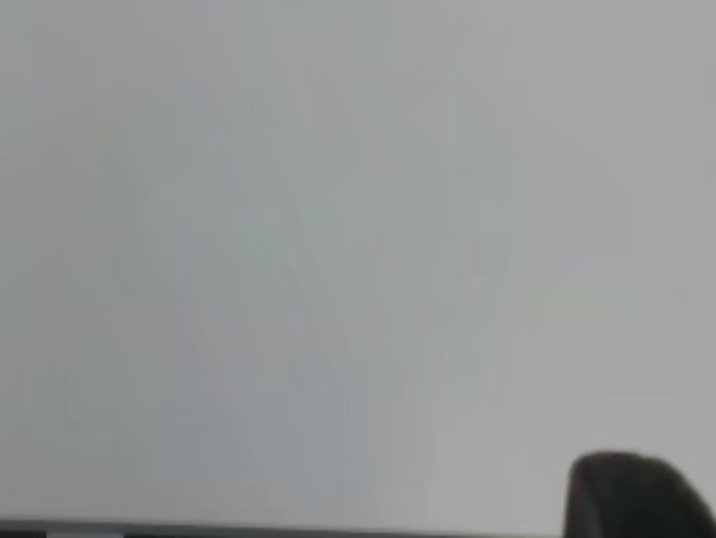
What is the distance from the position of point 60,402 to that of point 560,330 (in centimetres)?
15.6

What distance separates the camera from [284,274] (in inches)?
19.69

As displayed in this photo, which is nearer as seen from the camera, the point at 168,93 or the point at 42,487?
the point at 42,487

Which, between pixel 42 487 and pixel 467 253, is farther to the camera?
pixel 467 253

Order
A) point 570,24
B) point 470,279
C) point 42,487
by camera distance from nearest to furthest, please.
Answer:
1. point 42,487
2. point 470,279
3. point 570,24

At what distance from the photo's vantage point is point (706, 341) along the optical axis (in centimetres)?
50.1

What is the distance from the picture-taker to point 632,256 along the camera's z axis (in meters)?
0.51

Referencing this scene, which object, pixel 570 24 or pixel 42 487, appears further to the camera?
pixel 570 24

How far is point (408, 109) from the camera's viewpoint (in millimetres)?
524

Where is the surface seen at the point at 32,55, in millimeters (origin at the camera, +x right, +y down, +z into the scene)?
(-109, -72, 522)

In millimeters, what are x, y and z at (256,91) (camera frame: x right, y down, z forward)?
(-34, -59, 522)

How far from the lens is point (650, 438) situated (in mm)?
489

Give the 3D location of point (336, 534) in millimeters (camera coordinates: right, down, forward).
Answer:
(-7, 79, 476)

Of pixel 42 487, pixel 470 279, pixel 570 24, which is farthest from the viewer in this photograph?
pixel 570 24

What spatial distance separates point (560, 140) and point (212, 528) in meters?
0.17

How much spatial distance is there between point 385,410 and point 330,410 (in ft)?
0.05

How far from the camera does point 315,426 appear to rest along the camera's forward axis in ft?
1.58

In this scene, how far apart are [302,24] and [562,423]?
159 millimetres

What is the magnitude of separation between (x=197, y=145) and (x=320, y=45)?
0.183ft

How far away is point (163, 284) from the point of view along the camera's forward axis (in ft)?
1.63

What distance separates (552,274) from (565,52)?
0.261 ft

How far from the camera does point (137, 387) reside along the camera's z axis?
0.48 meters

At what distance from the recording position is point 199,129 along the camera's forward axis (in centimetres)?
51.6
